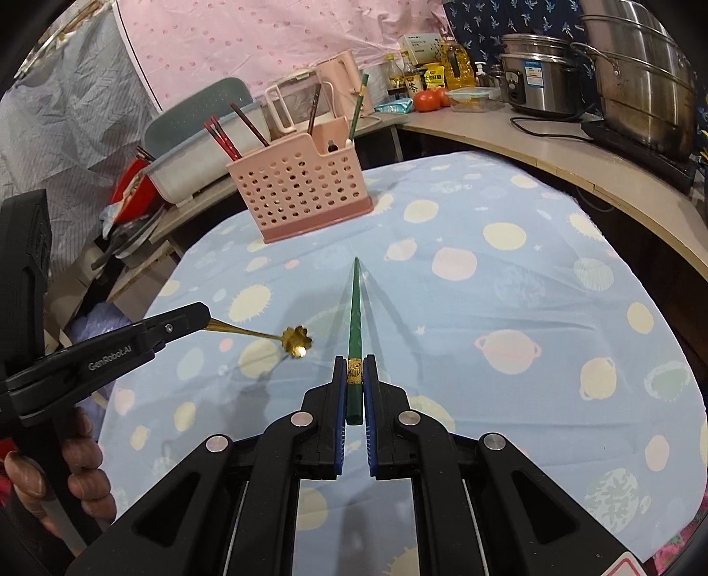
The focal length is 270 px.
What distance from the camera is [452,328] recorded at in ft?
0.71

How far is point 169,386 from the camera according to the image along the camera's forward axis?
0.859 feet

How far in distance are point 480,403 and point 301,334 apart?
6.37 inches

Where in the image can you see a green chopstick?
[355,319]

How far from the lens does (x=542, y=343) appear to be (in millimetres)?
178

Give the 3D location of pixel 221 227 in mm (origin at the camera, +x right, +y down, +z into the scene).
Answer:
(-315, -167, 574)

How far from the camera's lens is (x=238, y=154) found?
36.8 centimetres

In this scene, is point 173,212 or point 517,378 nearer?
point 517,378

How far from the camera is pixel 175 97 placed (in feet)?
2.05

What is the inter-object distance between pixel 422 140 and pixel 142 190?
0.95 meters

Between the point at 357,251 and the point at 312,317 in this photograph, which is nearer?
the point at 312,317

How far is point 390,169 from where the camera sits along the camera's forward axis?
1.709 ft

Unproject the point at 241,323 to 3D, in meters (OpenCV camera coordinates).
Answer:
(-0.134, 0.030, 0.302)

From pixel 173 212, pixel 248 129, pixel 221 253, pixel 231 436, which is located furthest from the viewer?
pixel 173 212

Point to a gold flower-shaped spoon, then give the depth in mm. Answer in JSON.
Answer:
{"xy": [295, 342], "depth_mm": 240}

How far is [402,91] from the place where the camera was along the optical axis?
840mm

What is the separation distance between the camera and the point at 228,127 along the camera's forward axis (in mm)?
590

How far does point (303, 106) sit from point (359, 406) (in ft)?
3.54

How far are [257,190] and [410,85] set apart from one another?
2.944ft
